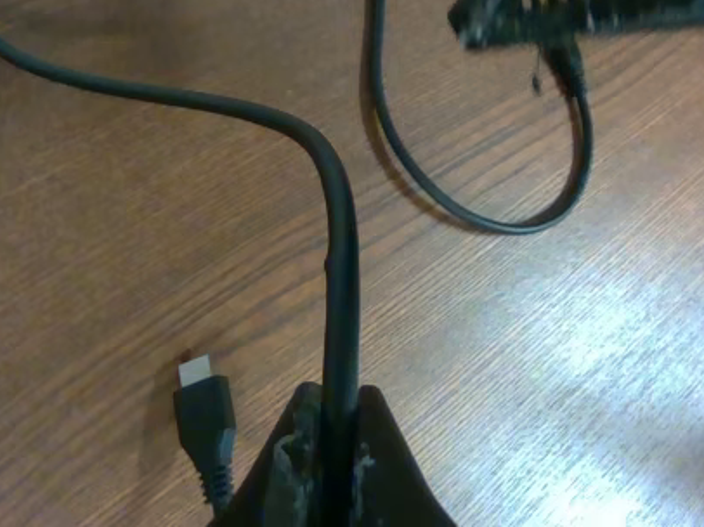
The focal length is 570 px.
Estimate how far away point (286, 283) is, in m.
0.245
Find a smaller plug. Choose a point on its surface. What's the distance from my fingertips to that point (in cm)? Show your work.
Where the fingertips would meet: at (344, 415), depth ~ 9.5 cm
Smaller plug: at (203, 403), depth ~ 21.6 cm
Ahead = object depth - fingertip depth = 21.6 - 9.5 = 12.1 cm
Right of the fingertips ~ -5.5 cm
Down from the fingertips ~ 3.8 cm
Total distance = sqrt(ahead**2 + right**2 + down**2) = sqrt(12.1**2 + (-5.5)**2 + 3.8**2) = 13.8 cm
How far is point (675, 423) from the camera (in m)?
0.304
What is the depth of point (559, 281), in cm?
29.6
